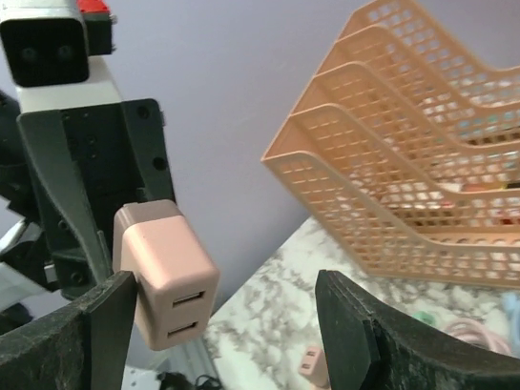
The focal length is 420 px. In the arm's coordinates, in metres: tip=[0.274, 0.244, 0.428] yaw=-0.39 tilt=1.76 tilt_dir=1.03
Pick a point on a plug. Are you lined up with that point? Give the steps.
Plug: at (164, 271)
Spot straight below the gripper: (228, 276)
Offset right in the picture ~ -0.012 m
Offset up in the picture ~ -0.005 m
Picture right, in the arm's axes = (cos(yaw), sin(yaw)) = (cos(-0.39), sin(-0.39)) = (0.925, -0.380)
Picture up, in the arm's axes = (-sin(yaw), cos(yaw)) = (0.380, 0.925)
Move = offset right * picture right + offset up * picture up = -0.012 * (0.925, -0.380) + (-0.005) * (0.380, 0.925) = (-0.013, 0.000) m
New position = tip + move = (0.274, 0.244) + (-0.013, 0.000) = (0.261, 0.244) m
Distance to move = sqrt((-0.013)**2 + 0.000**2) = 0.013 m
Lined up (within 0.02 m)? 0.013 < 0.02, so yes
